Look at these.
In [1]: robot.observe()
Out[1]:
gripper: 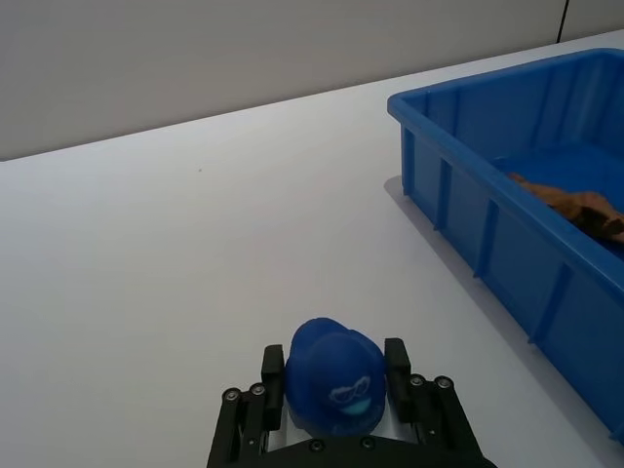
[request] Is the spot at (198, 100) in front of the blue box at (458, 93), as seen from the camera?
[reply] no
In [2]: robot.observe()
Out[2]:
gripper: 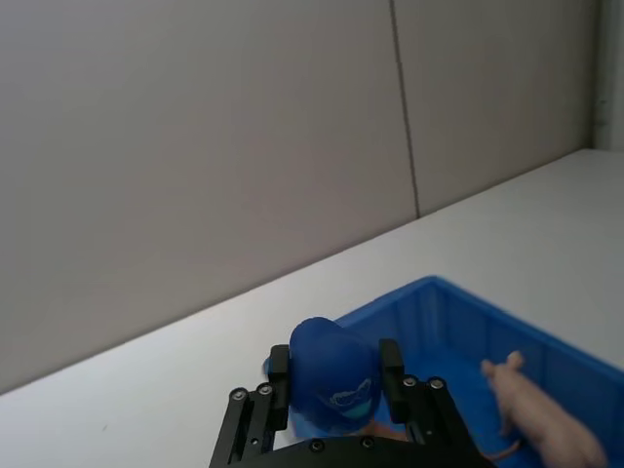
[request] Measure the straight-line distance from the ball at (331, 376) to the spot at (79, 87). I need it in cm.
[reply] 40.9 centimetres
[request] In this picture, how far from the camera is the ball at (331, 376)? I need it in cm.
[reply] 15.3 centimetres
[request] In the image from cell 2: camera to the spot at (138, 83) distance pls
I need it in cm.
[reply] 42.0 centimetres
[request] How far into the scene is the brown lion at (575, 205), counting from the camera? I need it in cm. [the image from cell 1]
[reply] 20.8 centimetres
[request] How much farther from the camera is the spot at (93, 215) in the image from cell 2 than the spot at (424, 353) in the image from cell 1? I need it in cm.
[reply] 23.8 centimetres
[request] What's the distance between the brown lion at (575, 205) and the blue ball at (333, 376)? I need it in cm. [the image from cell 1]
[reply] 16.5 centimetres
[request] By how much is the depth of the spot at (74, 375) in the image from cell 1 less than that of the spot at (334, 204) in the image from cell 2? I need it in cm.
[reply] 36.9 centimetres
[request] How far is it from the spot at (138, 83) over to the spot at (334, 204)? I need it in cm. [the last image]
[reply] 29.1 centimetres
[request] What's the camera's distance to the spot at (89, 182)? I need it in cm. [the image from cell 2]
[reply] 41.5 centimetres
